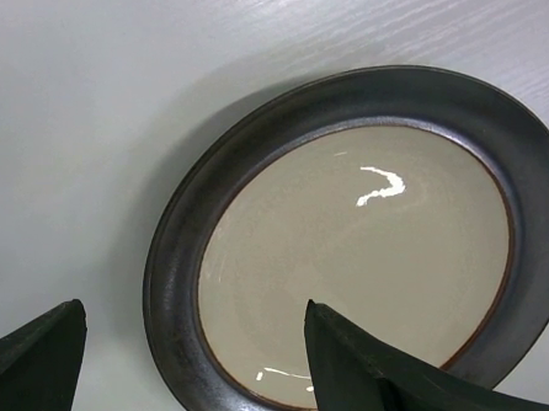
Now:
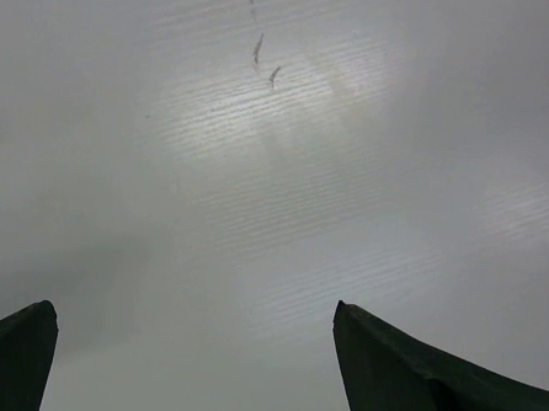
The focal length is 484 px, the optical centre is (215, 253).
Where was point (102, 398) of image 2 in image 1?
[167, 158]
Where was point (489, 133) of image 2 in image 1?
out of view
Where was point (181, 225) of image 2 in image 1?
out of view
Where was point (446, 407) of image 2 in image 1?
on the gripper
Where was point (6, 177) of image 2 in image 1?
out of view
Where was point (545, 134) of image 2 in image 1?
out of view
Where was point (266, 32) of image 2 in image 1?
out of view
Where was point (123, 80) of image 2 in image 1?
out of view
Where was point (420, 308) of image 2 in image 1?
out of view
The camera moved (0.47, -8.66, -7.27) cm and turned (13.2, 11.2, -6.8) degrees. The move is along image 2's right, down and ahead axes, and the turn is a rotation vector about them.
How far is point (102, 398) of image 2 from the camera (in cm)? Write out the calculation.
In image 1: (167, 158)
Lens distortion: small
With the camera's turn undone = (167, 158) rotated by (-13.2, -11.2, 6.8) degrees = (75, 259)
Parallax in y = 259 - 398 = -139 px
Pixels from centre = 259 - 253 = 6 px
Depth = (focal length * move down - pixels from centre * move ahead) / parallax = (484 * (-8.66) - 6 * (-7.27)) / (-139) = (-4191.44 - (-43.62)) / (-139) = -4147.82 / (-139) = 29.8 cm
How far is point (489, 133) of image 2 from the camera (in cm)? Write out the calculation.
In image 1: out of view, so can't triangulate
Depth by eye ~ 32.3 cm
